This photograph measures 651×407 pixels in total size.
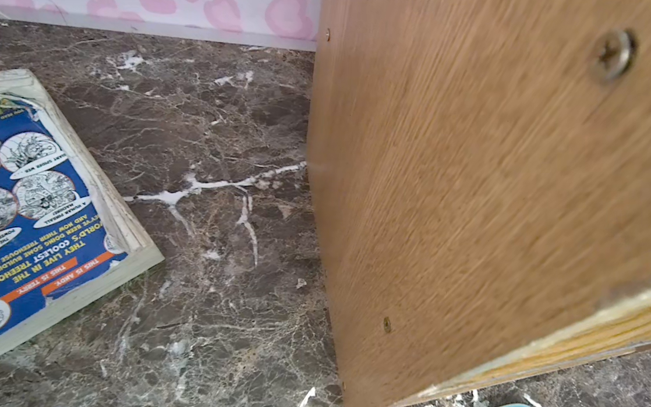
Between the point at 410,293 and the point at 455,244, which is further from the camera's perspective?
the point at 410,293

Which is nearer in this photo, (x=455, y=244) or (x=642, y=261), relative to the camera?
(x=642, y=261)

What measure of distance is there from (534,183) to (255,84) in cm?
43.7

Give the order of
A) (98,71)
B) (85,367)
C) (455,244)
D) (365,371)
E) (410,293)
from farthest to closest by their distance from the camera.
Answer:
(98,71)
(85,367)
(365,371)
(410,293)
(455,244)

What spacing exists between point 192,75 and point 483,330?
448mm

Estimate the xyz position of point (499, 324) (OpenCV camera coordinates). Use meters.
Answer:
(0.046, 0.030, 0.094)

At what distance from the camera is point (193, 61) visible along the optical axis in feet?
1.602

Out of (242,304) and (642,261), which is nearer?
(642,261)

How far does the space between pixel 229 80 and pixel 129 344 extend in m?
0.280

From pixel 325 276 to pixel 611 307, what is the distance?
1.035 ft

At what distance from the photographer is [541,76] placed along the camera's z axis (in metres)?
0.079

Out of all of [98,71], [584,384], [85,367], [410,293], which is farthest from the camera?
[98,71]

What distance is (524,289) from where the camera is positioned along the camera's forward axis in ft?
0.274

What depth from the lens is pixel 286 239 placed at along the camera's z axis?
393 millimetres

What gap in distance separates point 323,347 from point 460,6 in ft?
0.958

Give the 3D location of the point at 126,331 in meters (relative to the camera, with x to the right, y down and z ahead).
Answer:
(-0.158, 0.099, 0.339)

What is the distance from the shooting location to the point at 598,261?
63mm

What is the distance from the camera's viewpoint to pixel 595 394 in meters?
0.340

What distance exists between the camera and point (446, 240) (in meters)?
0.123

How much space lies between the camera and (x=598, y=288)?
6.3cm

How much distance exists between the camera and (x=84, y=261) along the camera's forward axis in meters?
0.334

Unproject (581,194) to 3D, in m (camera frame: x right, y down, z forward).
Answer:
(0.048, -0.002, 0.067)

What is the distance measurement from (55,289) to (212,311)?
108 mm
